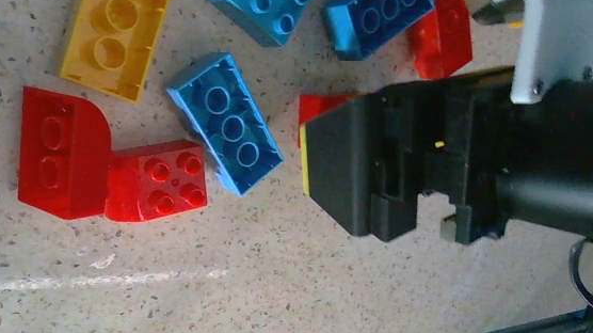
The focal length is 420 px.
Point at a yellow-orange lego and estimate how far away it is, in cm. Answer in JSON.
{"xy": [119, 11], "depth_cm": 16.2}
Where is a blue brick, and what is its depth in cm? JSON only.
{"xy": [210, 91], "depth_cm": 19.1}
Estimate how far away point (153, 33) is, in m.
0.169
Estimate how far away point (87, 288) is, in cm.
21.2
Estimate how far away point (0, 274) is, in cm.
18.8
